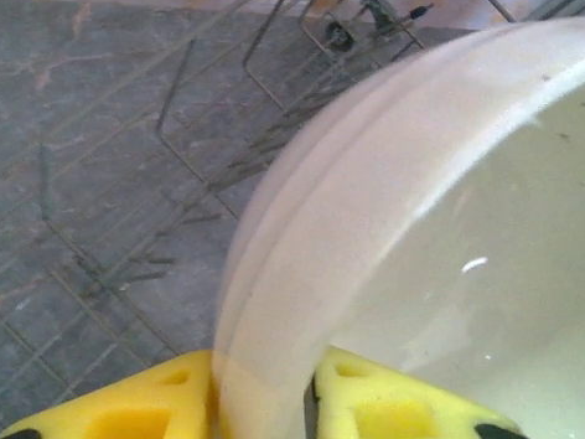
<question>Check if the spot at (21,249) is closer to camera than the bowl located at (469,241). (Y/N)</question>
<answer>N</answer>
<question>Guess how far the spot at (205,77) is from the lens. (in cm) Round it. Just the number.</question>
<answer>46</answer>
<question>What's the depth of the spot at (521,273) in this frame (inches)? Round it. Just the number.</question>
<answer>5</answer>
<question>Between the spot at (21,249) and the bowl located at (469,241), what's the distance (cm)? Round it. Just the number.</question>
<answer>33</answer>
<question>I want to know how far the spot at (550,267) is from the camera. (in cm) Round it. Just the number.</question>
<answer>13</answer>
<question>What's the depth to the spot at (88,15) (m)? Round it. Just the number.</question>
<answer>0.43</answer>
